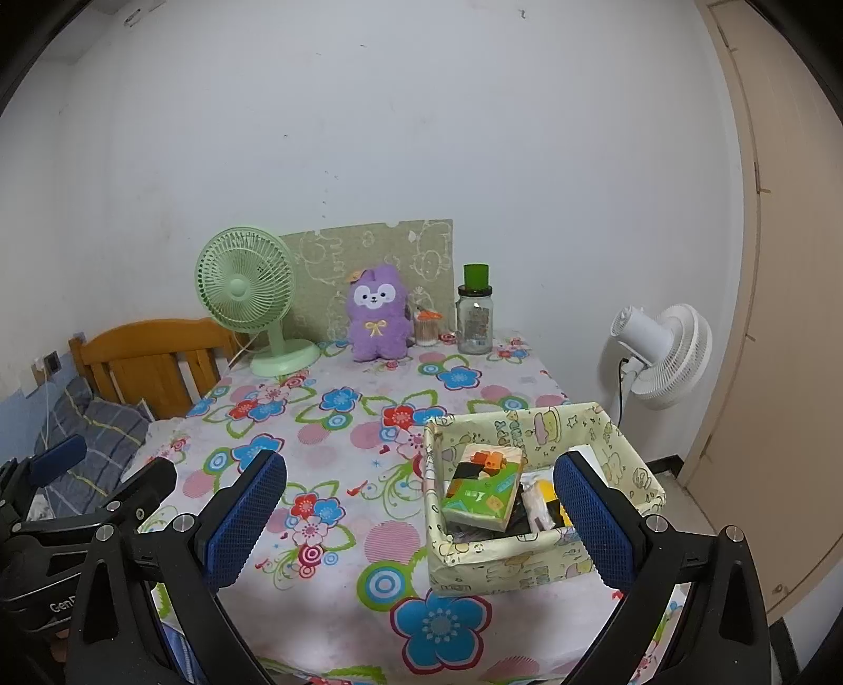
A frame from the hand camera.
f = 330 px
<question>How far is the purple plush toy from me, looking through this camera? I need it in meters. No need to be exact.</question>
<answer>0.67m.</answer>
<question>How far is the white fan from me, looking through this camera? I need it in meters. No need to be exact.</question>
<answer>0.62m.</answer>
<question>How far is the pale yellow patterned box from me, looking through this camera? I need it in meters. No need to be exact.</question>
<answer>0.19m.</answer>
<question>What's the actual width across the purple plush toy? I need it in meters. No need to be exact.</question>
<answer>0.12m.</answer>
